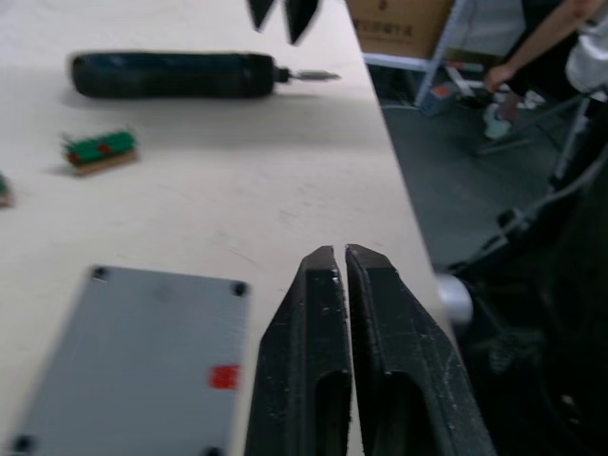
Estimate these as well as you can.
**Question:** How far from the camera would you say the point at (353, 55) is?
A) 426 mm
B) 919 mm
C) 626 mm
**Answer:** A) 426 mm

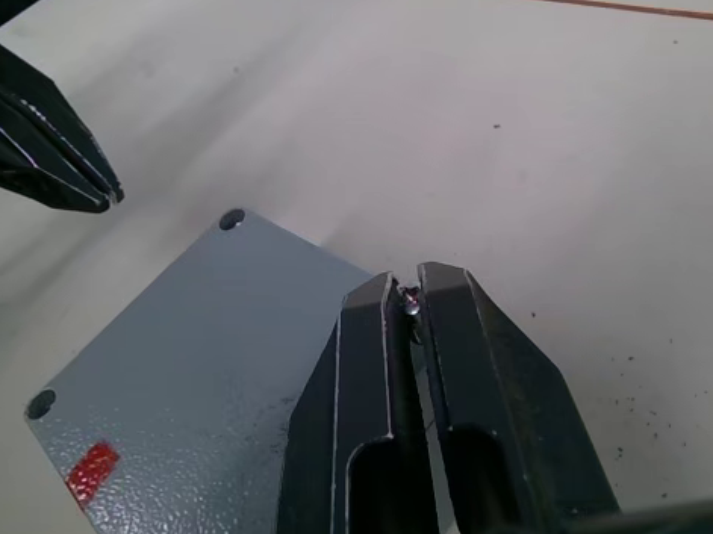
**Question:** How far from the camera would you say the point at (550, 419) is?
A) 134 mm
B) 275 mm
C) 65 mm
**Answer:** C) 65 mm

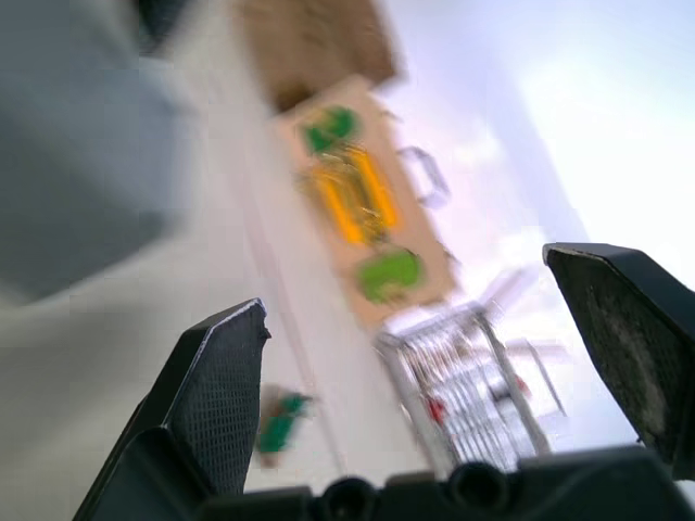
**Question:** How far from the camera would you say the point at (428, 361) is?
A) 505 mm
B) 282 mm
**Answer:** A) 505 mm

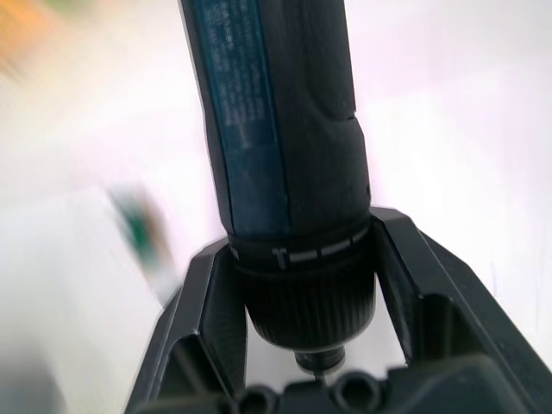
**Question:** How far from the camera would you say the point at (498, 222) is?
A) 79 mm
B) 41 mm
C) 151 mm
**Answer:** C) 151 mm

